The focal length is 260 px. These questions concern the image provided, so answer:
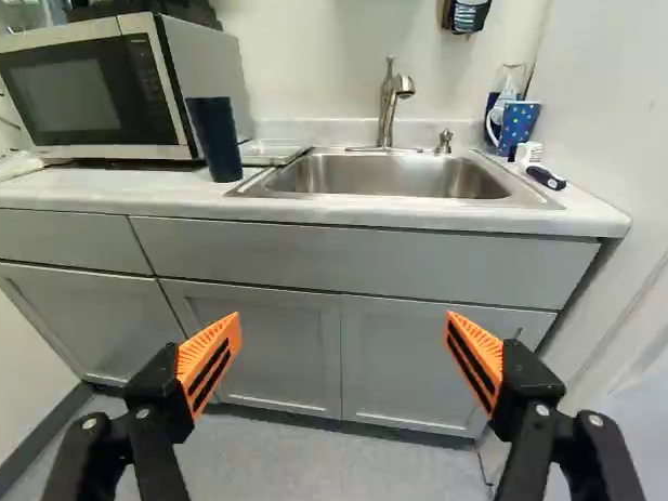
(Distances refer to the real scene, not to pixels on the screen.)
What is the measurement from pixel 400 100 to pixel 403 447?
1.151 metres

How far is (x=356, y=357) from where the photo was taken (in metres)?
0.671

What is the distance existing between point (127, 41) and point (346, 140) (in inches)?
24.63

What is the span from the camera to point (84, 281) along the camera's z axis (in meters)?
0.682

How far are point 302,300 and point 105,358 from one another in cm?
83.3

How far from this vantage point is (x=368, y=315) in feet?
1.902

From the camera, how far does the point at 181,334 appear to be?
2.430 ft

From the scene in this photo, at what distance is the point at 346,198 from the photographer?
48.7 centimetres

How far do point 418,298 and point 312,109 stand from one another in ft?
2.541

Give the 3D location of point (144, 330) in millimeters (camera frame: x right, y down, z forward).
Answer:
(-568, 243, 768)

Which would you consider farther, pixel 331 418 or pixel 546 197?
pixel 331 418

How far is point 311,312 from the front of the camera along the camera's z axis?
0.606 meters

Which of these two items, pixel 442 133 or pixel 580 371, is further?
pixel 442 133

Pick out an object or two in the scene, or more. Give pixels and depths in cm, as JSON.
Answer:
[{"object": "brush", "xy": [546, 179], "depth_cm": 52.0}, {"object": "blue spotted cup", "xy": [520, 123], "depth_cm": 69.8}, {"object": "microwave", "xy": [93, 94], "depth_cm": 61.7}, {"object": "steel sink", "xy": [384, 179], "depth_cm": 86.0}, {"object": "faucet", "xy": [390, 103], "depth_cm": 75.1}]

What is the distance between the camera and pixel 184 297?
64.8 cm

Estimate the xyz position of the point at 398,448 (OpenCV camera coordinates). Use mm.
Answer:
(210, 643, 790)

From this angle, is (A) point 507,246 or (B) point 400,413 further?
(B) point 400,413

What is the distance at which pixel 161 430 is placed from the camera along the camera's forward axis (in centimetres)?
9.6
